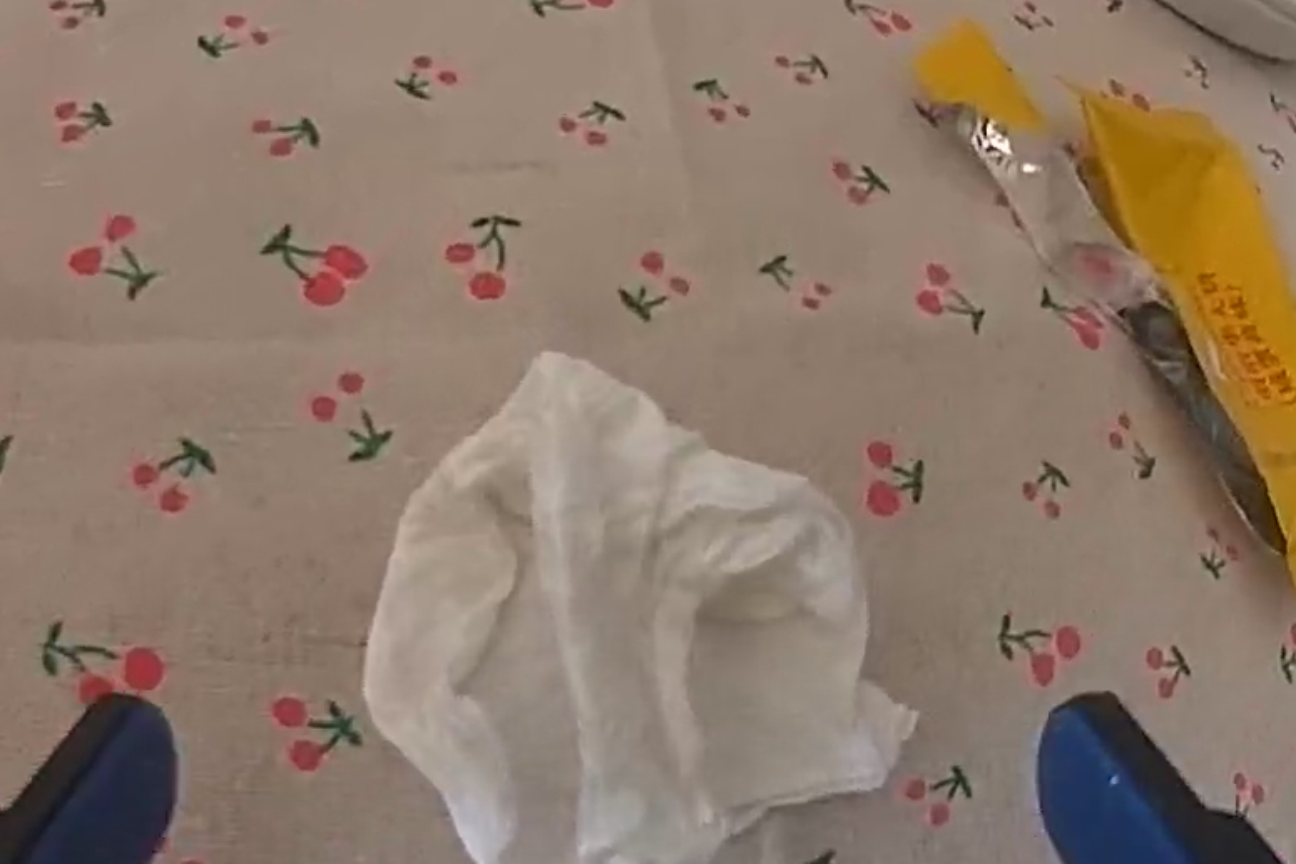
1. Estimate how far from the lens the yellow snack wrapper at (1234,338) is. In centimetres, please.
20.9 cm
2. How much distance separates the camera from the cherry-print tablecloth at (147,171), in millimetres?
165 mm
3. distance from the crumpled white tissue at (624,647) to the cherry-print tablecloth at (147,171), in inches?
4.6 in
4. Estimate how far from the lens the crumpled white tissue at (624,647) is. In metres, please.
0.131 m
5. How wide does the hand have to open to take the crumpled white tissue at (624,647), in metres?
0.071 m
